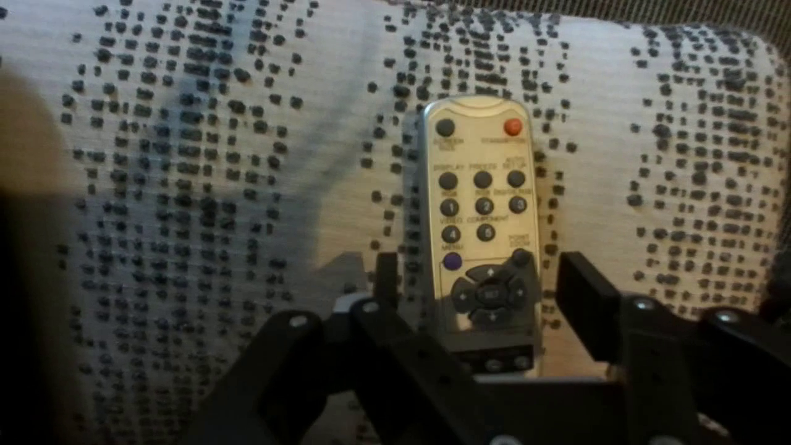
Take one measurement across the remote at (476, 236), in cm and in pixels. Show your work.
True size ~ 4.8 cm
Edges: (421, 238), (538, 234)
Size in the image = sqrt((538 - 421)**2 + (238 - 234)**2) = 117 px
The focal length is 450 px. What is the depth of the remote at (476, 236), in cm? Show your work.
Distance = focal length * true size / size in the image = 450 * 4.8 / 117 = 18.5 cm
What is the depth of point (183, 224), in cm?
18.5
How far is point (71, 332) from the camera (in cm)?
19.7
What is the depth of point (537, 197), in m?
0.200
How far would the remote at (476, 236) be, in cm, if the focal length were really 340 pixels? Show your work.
Distance = focal length * true size / size in the image = 340 * 4.8 / 117 = 13.9 cm
